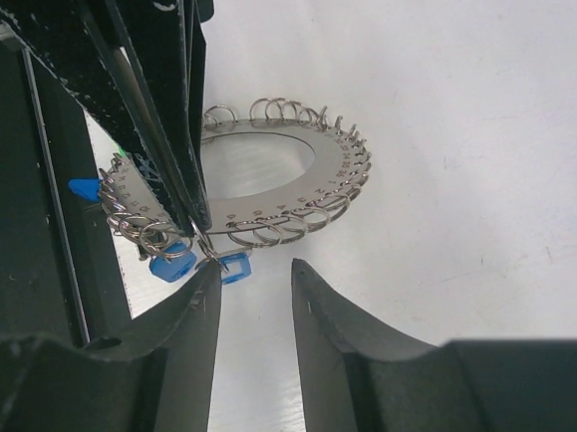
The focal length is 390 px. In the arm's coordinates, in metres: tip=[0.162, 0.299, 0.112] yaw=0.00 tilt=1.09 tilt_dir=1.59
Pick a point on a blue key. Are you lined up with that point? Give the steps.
Blue key: pixel (84, 187)
Going straight down, the gripper lands at: (262, 284)
Error right in the image ≈ -0.117 m
Error up in the image ≈ 0.064 m
Image right, in the arm's axes = (cos(yaw), sin(yaw)) = (cos(0.00), sin(0.00)) = (1.000, 0.000)
Image up, in the arm's axes = (-sin(yaw), cos(yaw)) = (0.000, 1.000)
Move = error right × image right + error up × image up = -0.117 × (1.000, 0.000) + 0.064 × (0.000, 1.000) = (-0.117, 0.064) m
Target = tip + move = (0.162, 0.299) + (-0.117, 0.064) = (0.045, 0.363) m
Length of the move = √((-0.117)² + 0.064²) = 0.133 m
Lined up (within 0.02 m)? 0.133 ≥ 0.02, so no
